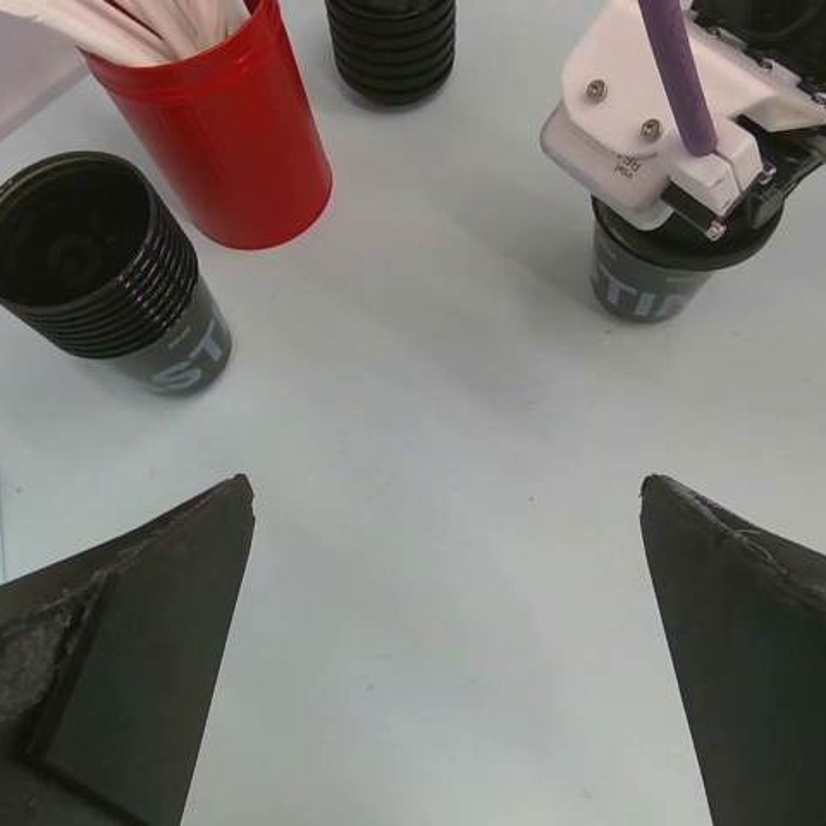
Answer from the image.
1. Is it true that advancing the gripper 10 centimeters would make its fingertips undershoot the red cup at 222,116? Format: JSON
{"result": true}
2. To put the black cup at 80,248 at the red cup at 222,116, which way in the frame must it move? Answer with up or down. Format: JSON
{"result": "up"}
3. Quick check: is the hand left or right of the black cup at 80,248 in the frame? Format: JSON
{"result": "right"}
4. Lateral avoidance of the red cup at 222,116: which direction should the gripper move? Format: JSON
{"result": "right"}
